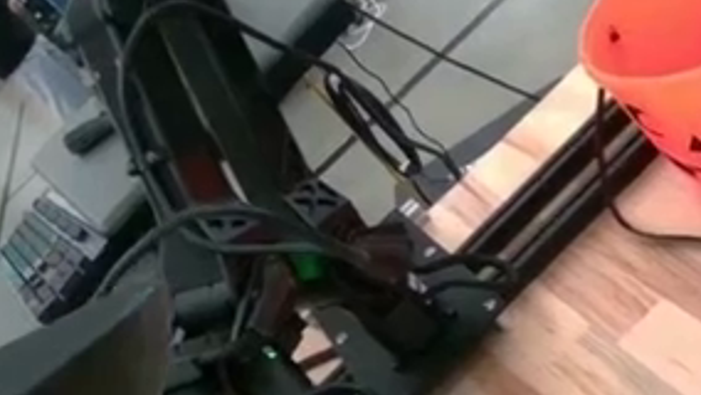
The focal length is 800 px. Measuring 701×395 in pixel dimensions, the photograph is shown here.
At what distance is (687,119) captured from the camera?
1.573ft

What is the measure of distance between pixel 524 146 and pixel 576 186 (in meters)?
0.111

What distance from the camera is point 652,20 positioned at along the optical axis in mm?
570

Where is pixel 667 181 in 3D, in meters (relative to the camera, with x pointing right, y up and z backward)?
(0.241, 0.012, -0.596)

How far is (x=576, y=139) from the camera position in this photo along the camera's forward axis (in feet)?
2.233

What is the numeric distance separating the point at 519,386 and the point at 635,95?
217 mm

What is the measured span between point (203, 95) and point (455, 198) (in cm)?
33.4

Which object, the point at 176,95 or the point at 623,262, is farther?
the point at 623,262

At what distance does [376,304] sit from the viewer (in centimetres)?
58.4

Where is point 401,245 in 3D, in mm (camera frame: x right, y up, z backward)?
(37, -34, -578)

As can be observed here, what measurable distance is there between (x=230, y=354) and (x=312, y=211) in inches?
4.47

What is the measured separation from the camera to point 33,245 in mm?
1205

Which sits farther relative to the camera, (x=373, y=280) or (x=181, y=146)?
(x=373, y=280)

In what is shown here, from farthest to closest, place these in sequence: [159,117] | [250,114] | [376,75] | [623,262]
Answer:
[376,75] > [623,262] > [250,114] > [159,117]

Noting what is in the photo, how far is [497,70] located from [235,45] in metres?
2.235

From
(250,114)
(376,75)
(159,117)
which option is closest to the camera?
(159,117)

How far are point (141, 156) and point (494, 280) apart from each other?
0.939 ft

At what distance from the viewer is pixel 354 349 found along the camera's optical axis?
65.7 cm

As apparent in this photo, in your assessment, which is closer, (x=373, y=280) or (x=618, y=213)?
(x=373, y=280)

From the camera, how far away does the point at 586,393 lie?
0.518 m

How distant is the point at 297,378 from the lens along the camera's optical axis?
19.51 inches

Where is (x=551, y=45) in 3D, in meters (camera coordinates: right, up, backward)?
(0.652, 0.490, -2.551)

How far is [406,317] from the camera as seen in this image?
59.5 cm
